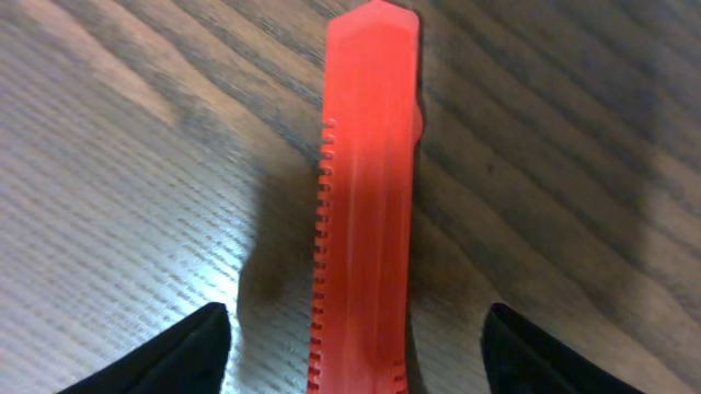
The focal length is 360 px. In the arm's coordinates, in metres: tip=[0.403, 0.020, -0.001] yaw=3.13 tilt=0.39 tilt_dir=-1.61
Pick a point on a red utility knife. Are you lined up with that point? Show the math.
Red utility knife: at (370, 132)
Where the gripper would land: (349, 323)
Offset right in the picture: about 0.004 m
Offset up in the picture: about 0.050 m
Picture right, in the arm's axes = (cos(yaw), sin(yaw)) = (cos(3.13), sin(3.13)) = (-1.000, 0.012)
Picture up, in the arm's axes = (-sin(yaw), cos(yaw)) = (-0.012, -1.000)
Move = offset right * picture right + offset up * picture up = 0.004 * (-1.000, 0.012) + 0.050 * (-0.012, -1.000) = (-0.005, -0.050) m
New position = tip + move = (0.403, 0.020) + (-0.005, -0.050) = (0.398, -0.030) m
Distance to move = sqrt((-0.005)^2 + (-0.050)^2) = 0.050 m
Lined up (within 0.02 m)? 0.050 >= 0.02, so no
